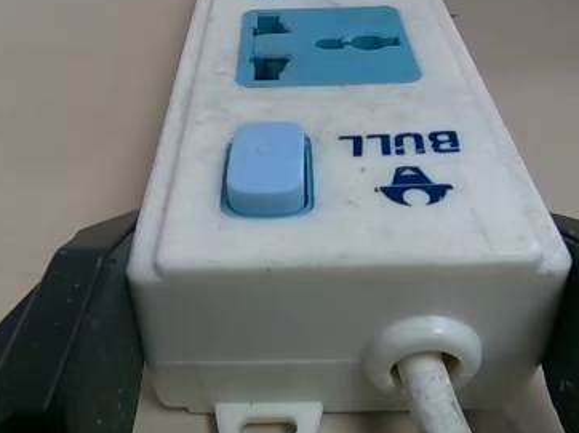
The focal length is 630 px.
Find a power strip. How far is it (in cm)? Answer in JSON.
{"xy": [344, 218], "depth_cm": 8.4}
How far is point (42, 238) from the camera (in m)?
0.127
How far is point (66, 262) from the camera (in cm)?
7.9
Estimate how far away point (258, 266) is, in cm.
7.8
